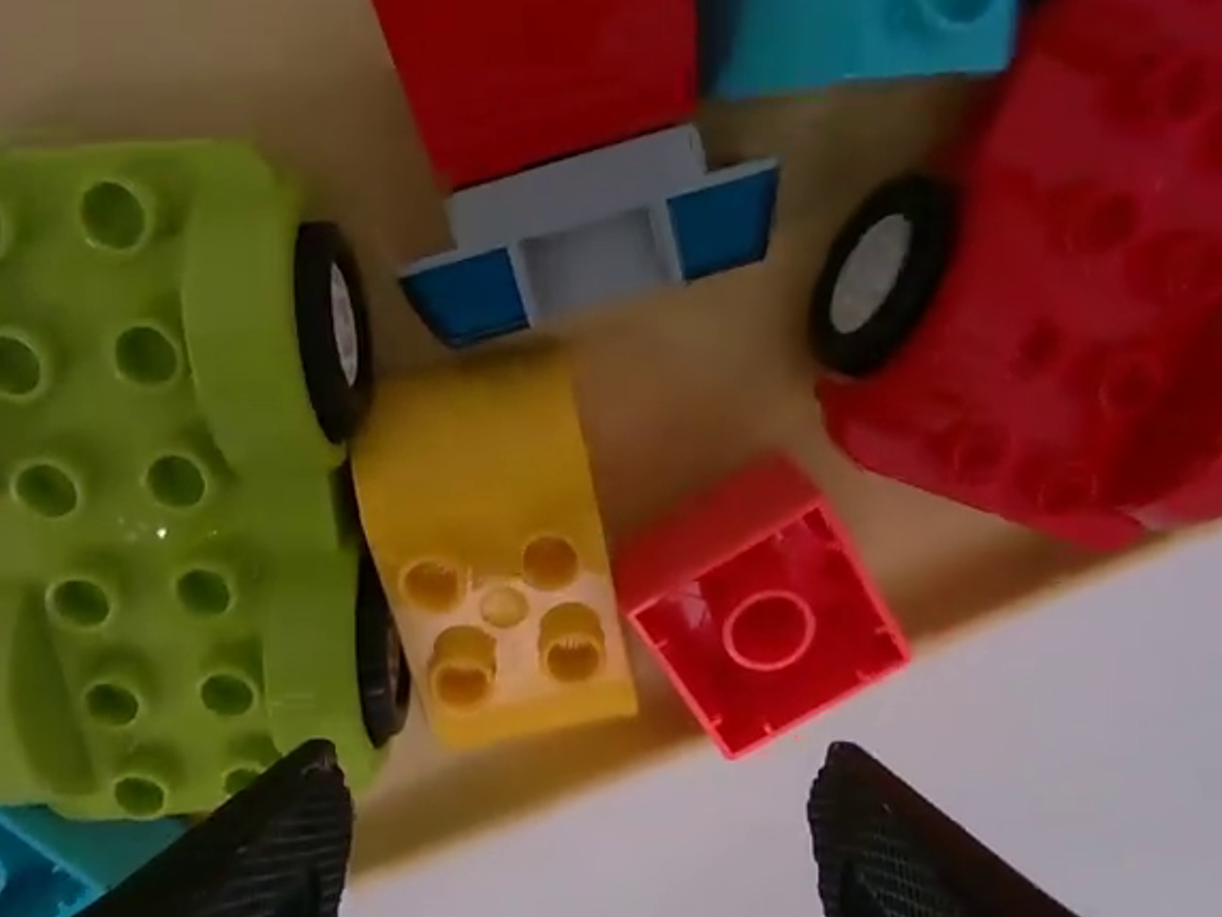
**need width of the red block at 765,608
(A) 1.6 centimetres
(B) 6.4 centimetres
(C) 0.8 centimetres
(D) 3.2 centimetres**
D

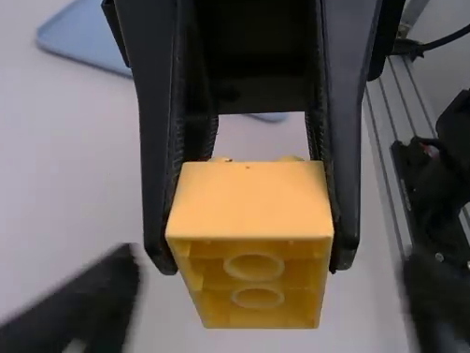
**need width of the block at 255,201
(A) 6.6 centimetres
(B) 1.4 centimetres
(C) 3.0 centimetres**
C

